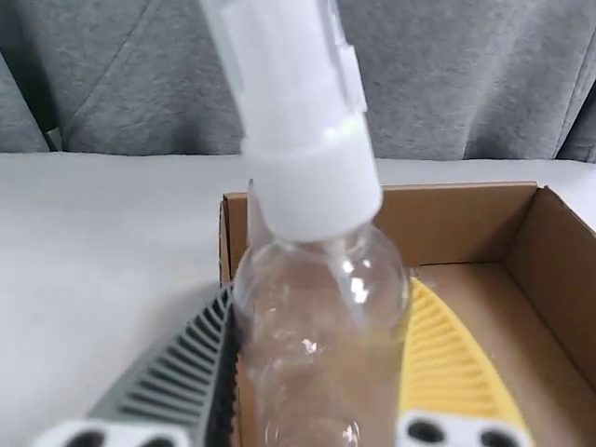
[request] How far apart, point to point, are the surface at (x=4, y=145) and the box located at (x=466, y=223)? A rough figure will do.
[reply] Estimated: 340 mm.
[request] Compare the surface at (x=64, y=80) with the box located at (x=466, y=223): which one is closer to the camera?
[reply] The box located at (x=466, y=223) is nearer the lens.
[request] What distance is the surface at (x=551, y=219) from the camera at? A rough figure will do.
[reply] Estimated at 213 mm.
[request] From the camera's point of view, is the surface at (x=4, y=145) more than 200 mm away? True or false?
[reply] true
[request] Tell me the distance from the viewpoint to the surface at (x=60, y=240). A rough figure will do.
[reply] Roughly 257 mm from the viewpoint.
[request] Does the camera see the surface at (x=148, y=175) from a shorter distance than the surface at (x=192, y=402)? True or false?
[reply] false
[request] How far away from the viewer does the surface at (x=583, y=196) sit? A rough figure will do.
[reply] Its depth is about 316 mm.
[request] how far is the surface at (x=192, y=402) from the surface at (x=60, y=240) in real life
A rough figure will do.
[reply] Estimated: 216 mm.
